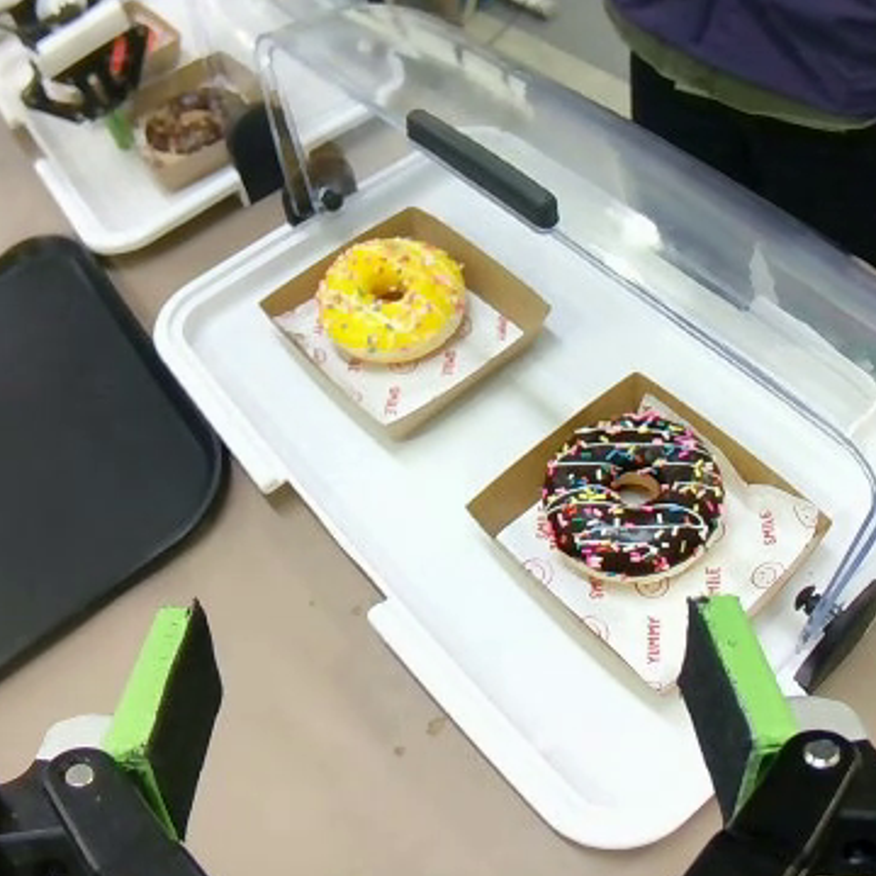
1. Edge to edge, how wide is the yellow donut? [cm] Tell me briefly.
Somewhere near 9.4 cm.
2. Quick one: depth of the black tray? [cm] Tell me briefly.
52.8 cm from the camera.
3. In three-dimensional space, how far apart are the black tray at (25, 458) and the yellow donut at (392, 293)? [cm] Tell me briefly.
27.5 cm or so.
